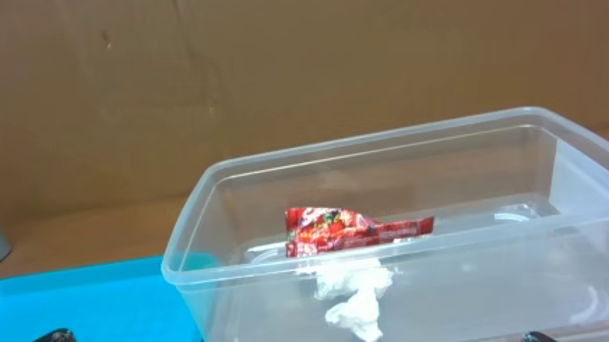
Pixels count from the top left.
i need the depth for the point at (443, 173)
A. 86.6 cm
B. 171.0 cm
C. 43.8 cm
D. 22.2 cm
C

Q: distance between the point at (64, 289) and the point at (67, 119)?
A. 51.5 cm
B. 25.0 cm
B

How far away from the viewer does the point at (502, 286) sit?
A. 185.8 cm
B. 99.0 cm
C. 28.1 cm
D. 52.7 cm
C

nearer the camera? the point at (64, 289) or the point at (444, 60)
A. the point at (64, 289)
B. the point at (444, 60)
A

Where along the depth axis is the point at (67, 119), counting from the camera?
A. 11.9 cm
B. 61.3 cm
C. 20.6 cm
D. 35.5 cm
B

